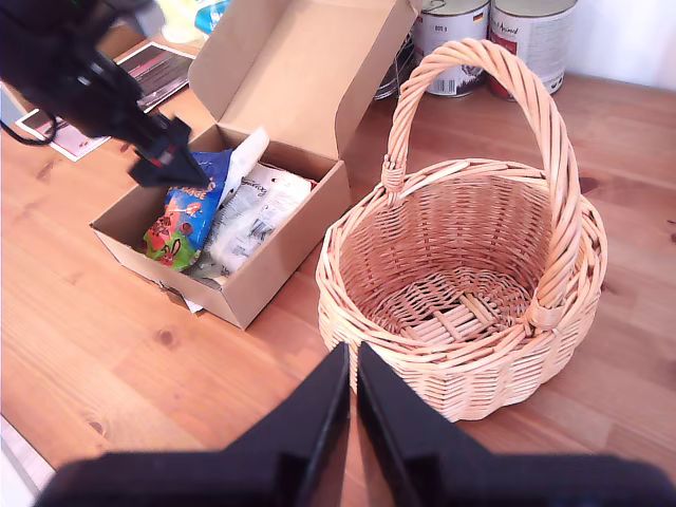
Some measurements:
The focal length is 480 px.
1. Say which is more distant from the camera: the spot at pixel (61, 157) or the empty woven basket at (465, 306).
The spot at pixel (61, 157)
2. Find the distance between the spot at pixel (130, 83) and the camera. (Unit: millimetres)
Roughly 374 mm
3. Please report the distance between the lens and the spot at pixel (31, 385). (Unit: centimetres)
Roughly 47.1 cm
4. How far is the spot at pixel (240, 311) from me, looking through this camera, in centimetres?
Roughly 44.8 cm
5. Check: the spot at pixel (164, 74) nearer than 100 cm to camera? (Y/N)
Y
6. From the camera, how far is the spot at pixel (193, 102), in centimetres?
Roughly 78.5 cm
